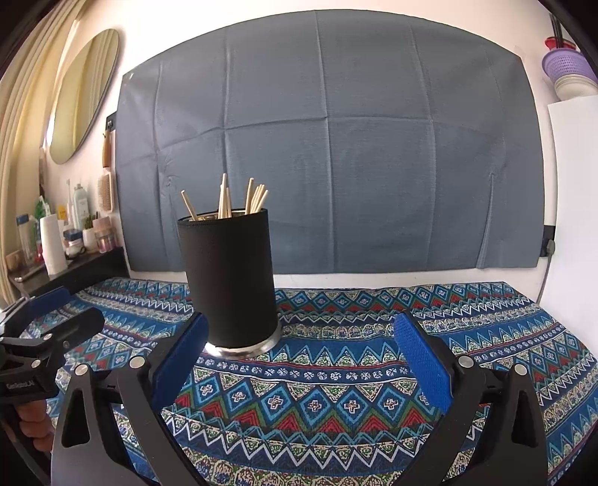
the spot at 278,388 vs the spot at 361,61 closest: spot at 278,388
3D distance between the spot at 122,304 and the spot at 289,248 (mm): 368
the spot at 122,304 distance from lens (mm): 351
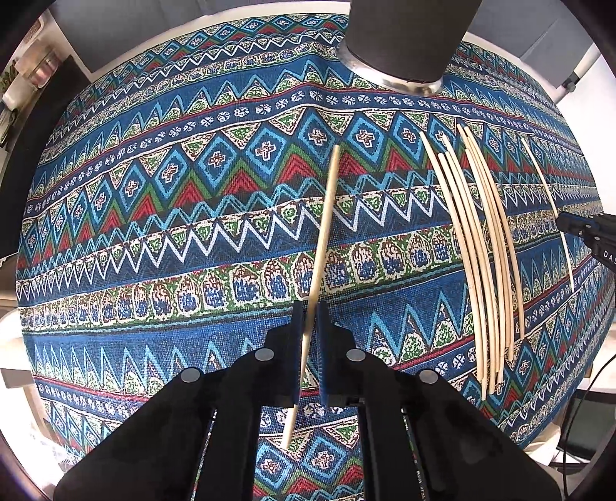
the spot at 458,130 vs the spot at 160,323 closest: spot at 160,323
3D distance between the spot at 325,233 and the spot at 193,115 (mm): 146
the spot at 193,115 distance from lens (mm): 156
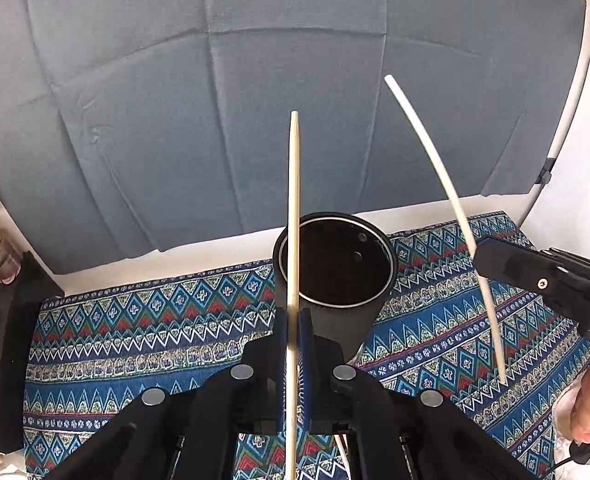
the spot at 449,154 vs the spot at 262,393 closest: spot at 262,393
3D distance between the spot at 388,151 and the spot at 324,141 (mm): 110
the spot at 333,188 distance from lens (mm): 432
